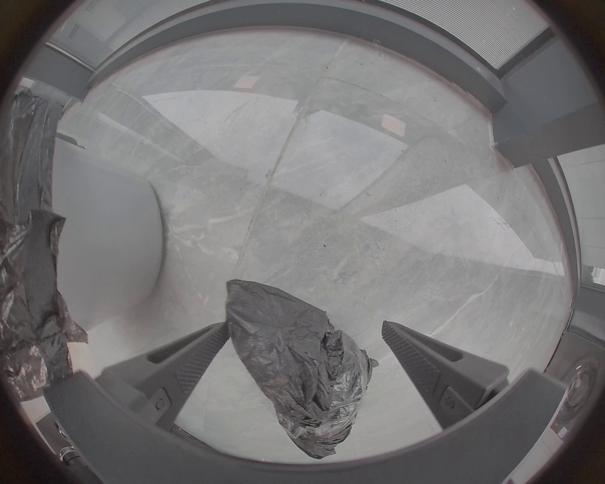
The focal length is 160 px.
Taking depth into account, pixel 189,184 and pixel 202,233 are 2.6 inches apart.
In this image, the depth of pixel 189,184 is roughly 6.9 inches.
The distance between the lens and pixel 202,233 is 7.0 inches.
